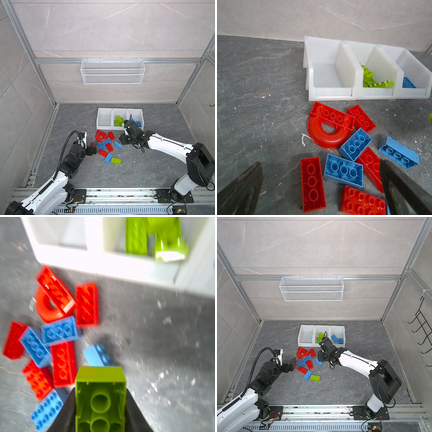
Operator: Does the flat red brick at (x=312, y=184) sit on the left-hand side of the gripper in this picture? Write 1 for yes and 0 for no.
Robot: 1
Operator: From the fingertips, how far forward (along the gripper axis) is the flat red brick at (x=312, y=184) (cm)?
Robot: 5
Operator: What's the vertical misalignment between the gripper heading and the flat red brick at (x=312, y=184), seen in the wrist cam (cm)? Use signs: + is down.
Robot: 10
